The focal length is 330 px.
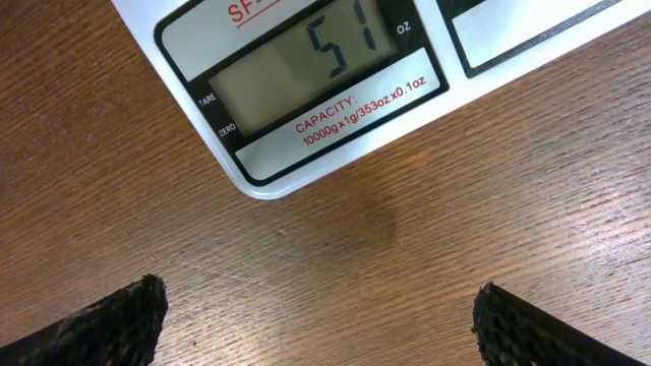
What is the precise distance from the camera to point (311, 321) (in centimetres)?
13.7

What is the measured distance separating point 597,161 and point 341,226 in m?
0.09

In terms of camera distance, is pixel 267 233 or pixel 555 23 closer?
pixel 555 23

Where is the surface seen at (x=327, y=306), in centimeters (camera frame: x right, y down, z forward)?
(0.0, 5.0, 13.5)

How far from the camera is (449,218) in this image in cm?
12.0

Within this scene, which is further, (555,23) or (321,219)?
(321,219)

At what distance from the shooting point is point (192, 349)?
0.15m

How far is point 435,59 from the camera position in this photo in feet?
0.30

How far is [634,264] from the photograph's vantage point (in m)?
0.12

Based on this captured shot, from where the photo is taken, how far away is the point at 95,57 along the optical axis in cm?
11.9

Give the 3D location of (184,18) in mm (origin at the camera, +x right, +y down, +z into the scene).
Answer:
(-39, -46, 91)

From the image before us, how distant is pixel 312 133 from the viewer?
0.331 ft

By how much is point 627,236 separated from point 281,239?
125 mm

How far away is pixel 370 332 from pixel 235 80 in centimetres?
10.9

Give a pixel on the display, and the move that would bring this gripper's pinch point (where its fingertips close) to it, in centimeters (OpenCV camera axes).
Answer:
(306, 65), offset (-0.5, -6.8, -0.1)

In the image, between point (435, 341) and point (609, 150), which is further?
point (435, 341)

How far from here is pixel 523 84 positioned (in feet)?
0.35

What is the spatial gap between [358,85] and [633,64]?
0.09 metres
